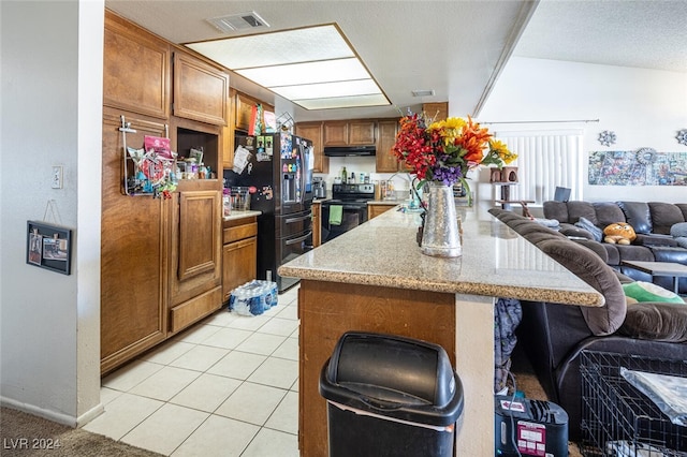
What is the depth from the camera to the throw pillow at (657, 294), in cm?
182.7
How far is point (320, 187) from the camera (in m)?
5.574
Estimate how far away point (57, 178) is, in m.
1.617
